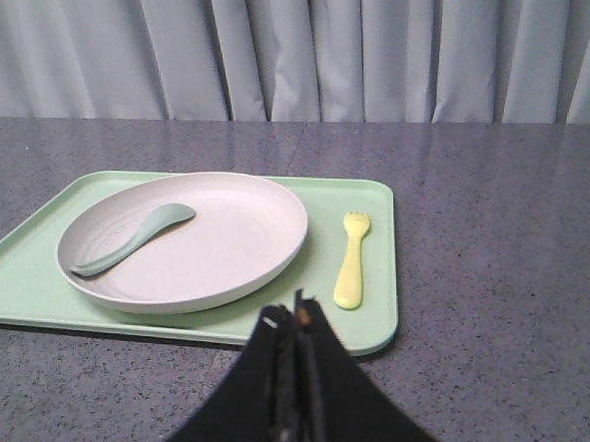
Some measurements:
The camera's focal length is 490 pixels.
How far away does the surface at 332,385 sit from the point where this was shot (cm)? Around 7.9 centimetres.
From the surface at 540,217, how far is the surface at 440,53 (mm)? 322 millimetres
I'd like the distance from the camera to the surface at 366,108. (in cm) Its depth is about 77.4 centimetres.
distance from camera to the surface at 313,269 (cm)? Somewhere near 43.7 centimetres.
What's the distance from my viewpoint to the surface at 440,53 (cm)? That's 71.8 centimetres.
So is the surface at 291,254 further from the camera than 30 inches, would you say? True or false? False.
